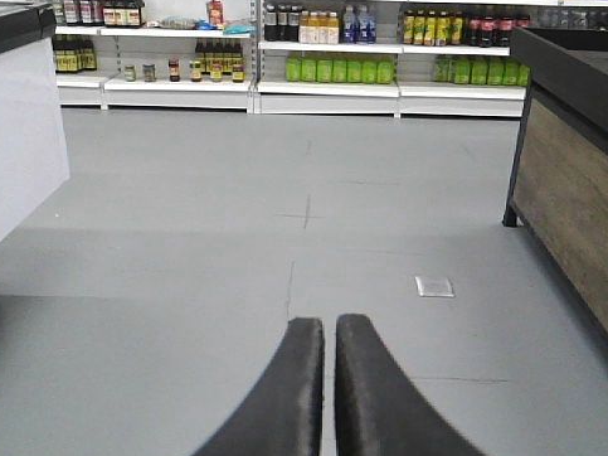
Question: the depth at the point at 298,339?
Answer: 4.2 in

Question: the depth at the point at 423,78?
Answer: 163.7 in

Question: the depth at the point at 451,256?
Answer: 88.2 in

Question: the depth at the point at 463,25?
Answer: 153.6 in

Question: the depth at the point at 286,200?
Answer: 106.1 in

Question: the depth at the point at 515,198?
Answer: 93.3 in

